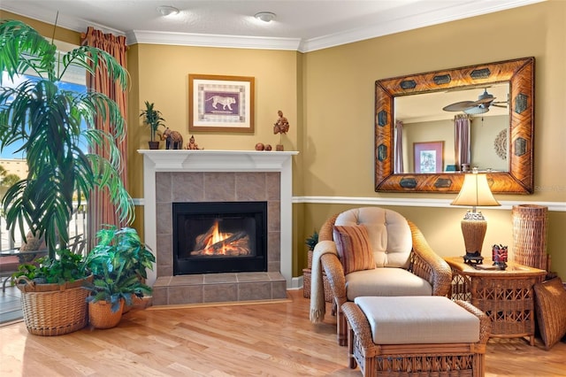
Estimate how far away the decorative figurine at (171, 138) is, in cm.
372.1
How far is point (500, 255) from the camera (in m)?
2.85
